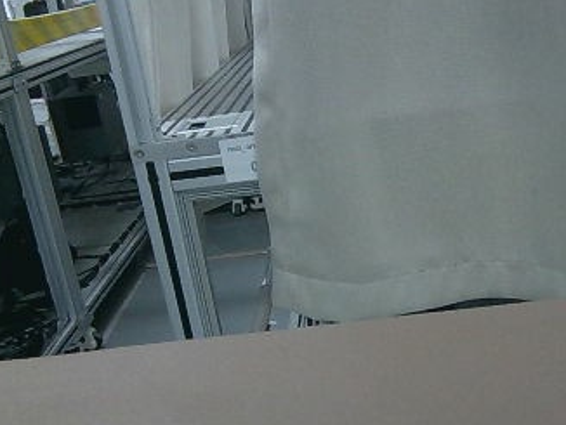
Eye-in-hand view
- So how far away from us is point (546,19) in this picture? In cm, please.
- Approximately 81 cm.
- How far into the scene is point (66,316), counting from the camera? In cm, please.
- Estimated at 231 cm.
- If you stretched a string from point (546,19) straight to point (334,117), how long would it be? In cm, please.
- Straight line: 24 cm.
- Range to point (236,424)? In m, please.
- I'd estimate 0.28 m.
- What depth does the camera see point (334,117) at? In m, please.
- 0.88 m or so.
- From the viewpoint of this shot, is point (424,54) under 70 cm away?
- No
